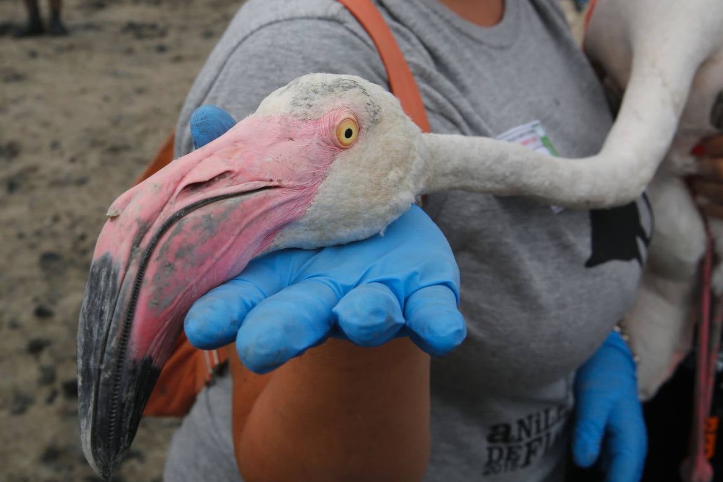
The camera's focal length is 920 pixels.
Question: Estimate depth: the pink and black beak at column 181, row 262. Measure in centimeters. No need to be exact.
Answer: Roughly 35 cm.

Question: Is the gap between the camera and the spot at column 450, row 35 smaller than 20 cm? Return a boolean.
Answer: False

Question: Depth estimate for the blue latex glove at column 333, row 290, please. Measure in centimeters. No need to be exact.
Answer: Roughly 36 cm.

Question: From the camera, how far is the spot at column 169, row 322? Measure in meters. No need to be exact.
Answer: Roughly 0.35 m.

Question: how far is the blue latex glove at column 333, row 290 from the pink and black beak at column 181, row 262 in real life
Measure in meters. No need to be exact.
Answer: Roughly 0.06 m.

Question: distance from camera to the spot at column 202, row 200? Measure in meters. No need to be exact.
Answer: Roughly 0.35 m.

